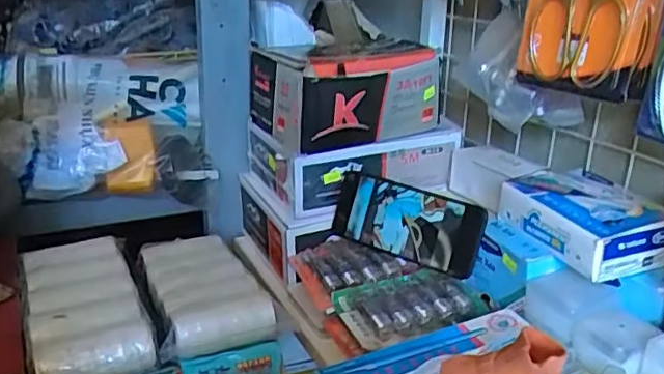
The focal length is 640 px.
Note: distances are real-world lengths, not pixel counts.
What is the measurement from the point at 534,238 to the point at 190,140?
458mm

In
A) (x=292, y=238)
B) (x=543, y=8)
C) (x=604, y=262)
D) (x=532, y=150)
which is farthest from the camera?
(x=532, y=150)

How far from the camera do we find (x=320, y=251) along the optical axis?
71.1 centimetres

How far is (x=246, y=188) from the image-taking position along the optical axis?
839 millimetres

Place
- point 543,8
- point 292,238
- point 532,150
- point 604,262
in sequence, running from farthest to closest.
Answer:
point 532,150, point 292,238, point 543,8, point 604,262

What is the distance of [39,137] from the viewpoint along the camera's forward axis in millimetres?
746

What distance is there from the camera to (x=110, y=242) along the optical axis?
0.679m

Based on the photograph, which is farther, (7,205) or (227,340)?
(7,205)

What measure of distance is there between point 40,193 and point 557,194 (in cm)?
58.0

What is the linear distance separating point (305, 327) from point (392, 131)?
0.800 feet

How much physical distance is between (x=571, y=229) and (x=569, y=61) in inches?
6.18

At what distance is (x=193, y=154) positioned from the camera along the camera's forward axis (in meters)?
0.802

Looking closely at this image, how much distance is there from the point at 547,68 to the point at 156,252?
459 mm

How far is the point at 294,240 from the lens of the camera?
2.339 ft

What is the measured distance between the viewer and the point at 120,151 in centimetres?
76.9

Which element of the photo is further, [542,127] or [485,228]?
[542,127]

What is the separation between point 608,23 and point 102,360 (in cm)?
51.4

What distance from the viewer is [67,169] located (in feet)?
2.457

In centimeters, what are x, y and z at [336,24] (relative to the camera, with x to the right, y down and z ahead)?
(0.7, -22.8, 89.2)

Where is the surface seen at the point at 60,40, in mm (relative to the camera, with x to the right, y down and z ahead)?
(-443, -239, 1040)

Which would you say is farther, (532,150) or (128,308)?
(532,150)

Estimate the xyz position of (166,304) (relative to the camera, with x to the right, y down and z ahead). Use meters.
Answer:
(-0.155, 0.110, 0.597)

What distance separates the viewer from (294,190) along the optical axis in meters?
0.704
